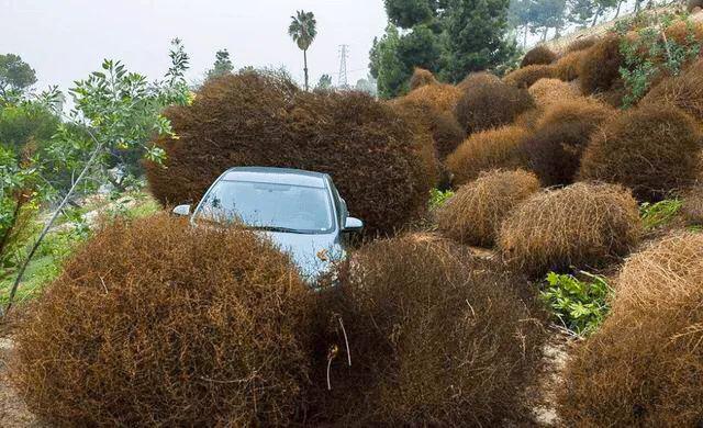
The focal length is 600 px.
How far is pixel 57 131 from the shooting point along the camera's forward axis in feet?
18.8

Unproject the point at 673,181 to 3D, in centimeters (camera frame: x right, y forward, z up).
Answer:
(482, 901, 48)

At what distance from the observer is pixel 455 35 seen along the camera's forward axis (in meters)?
33.1

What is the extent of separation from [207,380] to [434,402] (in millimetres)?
1311

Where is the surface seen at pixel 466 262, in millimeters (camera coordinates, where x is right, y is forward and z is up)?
(882, 4633, -376)

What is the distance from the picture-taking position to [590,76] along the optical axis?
18.0 meters

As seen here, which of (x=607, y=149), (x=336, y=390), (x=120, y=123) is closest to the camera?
(x=336, y=390)

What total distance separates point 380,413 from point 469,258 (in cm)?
182

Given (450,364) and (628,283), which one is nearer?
(450,364)

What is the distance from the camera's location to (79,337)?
127 inches

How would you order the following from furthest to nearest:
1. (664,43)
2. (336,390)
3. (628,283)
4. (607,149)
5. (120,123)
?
(664,43) → (607,149) → (120,123) → (628,283) → (336,390)

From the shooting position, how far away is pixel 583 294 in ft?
21.0

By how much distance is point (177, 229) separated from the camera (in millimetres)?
3701

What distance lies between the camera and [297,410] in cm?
367

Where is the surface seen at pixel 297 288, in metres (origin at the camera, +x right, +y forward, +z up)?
(-0.32, 3.59, -0.44)

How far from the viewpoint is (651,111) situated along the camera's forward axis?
358 inches

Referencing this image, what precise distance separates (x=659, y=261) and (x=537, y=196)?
3.27m

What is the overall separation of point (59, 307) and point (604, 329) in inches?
131

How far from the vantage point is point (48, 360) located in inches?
128

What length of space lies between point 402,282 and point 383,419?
0.83 meters

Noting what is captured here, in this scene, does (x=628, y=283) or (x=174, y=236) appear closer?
(x=174, y=236)

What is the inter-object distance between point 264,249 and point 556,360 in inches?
118

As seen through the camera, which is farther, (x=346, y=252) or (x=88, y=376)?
(x=346, y=252)
